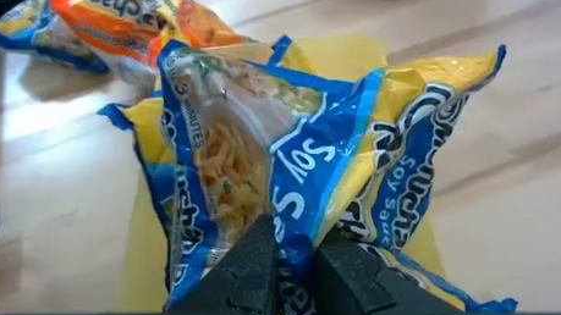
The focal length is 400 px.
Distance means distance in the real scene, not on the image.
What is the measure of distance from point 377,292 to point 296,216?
0.03 metres

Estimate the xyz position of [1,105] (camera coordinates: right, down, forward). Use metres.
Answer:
(-0.242, -0.045, 0.326)

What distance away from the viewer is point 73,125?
30.4 centimetres

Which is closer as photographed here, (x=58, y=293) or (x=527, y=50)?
(x=58, y=293)

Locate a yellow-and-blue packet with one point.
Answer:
(274, 171)

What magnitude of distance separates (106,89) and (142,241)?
0.492 ft

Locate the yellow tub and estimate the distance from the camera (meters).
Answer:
(347, 61), 0.223 meters

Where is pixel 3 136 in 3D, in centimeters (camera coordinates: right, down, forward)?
(-22.6, -1.8, 30.5)

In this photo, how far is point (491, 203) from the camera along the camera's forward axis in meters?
0.24

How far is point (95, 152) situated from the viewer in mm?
286

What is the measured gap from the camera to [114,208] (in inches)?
10.10

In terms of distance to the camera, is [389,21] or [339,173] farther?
[389,21]

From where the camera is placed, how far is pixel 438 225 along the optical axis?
0.758 feet

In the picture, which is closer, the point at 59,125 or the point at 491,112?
the point at 491,112

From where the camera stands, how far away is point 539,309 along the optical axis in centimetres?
20.2

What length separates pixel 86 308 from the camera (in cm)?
22.0

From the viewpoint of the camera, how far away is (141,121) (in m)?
0.19

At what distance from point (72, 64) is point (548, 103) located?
36.0 centimetres

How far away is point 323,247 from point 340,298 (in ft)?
0.06
